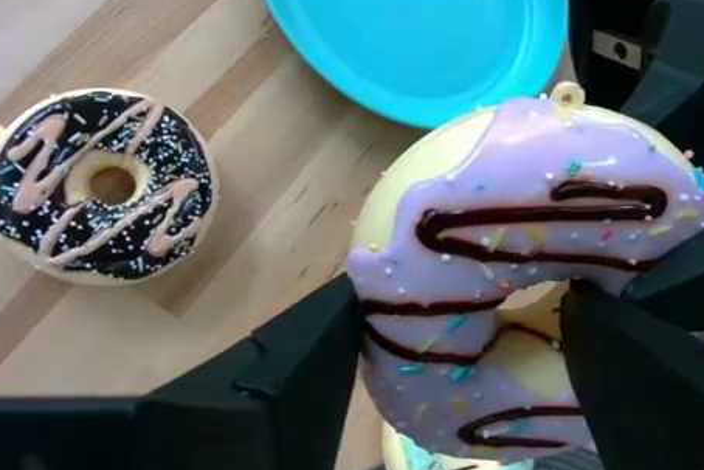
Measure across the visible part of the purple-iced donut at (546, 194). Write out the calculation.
True span: about 7.8 cm
Opposite edges: (417, 446), (593, 108)
Span in the image = sqrt((593 - 417)^2 + (446 - 108)^2) = 381 px
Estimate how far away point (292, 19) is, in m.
0.255
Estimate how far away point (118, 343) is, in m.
0.217
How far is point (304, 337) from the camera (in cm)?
7.4
